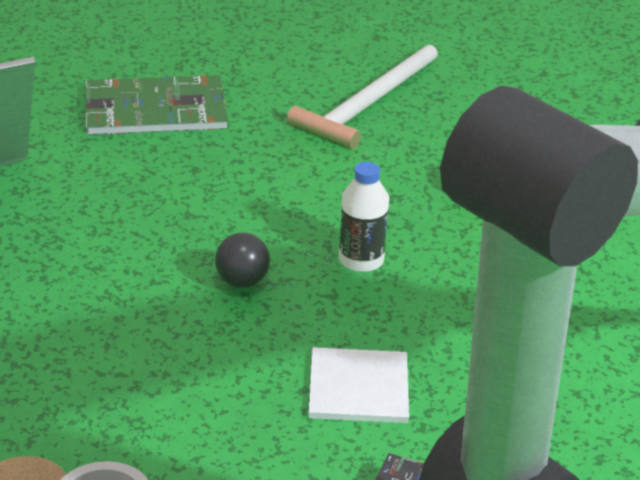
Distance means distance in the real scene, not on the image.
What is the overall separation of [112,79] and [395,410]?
2.624 feet

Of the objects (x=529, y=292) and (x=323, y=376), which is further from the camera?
(x=323, y=376)

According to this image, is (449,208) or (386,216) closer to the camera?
(386,216)

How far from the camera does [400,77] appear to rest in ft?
6.669

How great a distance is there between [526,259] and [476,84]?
1109mm

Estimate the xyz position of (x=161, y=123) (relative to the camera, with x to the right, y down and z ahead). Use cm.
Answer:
(-22.5, -16.5, 190.7)

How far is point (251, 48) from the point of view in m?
2.129

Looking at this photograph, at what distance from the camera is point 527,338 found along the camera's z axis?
1032 mm

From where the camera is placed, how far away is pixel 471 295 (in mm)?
1633

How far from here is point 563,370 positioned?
1.527m

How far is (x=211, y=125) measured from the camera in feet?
6.303

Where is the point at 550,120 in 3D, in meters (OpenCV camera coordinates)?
(0.164, -0.085, 0.953)

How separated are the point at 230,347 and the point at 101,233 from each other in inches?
10.94

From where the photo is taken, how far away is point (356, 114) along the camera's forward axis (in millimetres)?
1964

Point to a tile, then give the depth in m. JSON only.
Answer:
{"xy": [359, 385], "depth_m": 1.481}

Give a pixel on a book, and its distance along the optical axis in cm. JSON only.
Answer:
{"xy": [155, 105], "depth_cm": 194.7}

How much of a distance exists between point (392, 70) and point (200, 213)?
0.447 metres

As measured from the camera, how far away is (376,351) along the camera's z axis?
5.014 ft

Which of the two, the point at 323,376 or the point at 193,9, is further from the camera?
the point at 193,9
